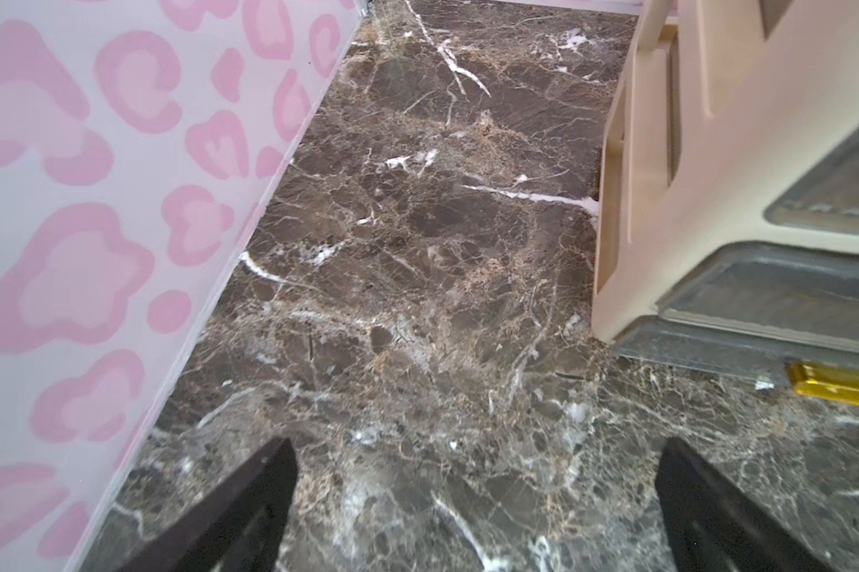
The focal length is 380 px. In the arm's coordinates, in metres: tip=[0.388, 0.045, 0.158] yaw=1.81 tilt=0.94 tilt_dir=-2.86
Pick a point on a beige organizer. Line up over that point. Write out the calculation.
Beige organizer: pixel (732, 110)
Spot straight below the gripper: (484, 451)
Error right in the image ≈ 0.067 m
Error up in the image ≈ 0.070 m
Image right, in the arm's axes = (cos(yaw), sin(yaw)) = (cos(1.81), sin(1.81)) = (-0.237, 0.972)
Image up, in the arm's axes = (-sin(yaw), cos(yaw)) = (-0.972, -0.237)
Move = error right × image right + error up × image up = 0.067 × (-0.237, 0.972) + 0.070 × (-0.972, -0.237) = (-0.084, 0.049) m
New position = tip + move = (0.388, 0.045) + (-0.084, 0.049) = (0.304, 0.094) m
Distance to move = √((-0.084)² + 0.049²) = 0.097 m
Lined up before moving (within 0.02 m)? 0.097 ≥ 0.02, so no
